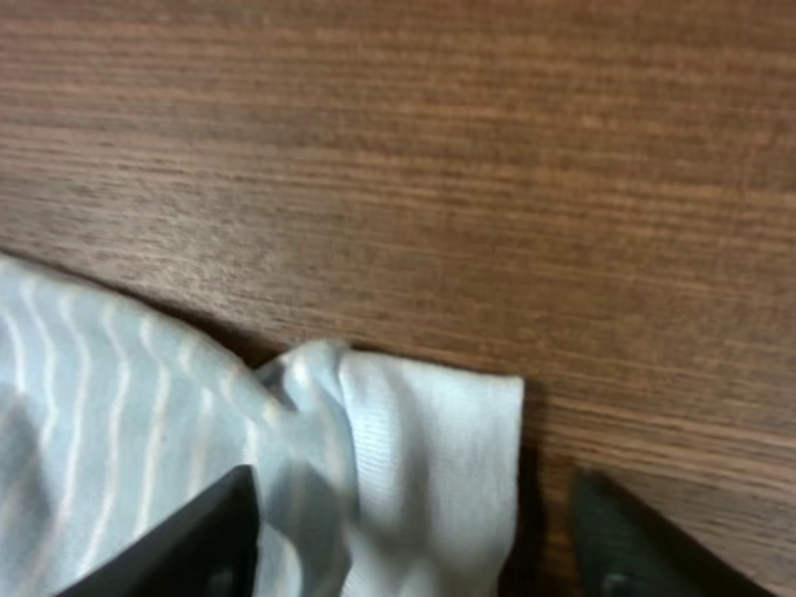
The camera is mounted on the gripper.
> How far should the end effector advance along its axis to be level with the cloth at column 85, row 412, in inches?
About 0.8 inches.
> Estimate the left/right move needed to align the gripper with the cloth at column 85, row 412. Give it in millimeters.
Should be 73 millimeters to the left.
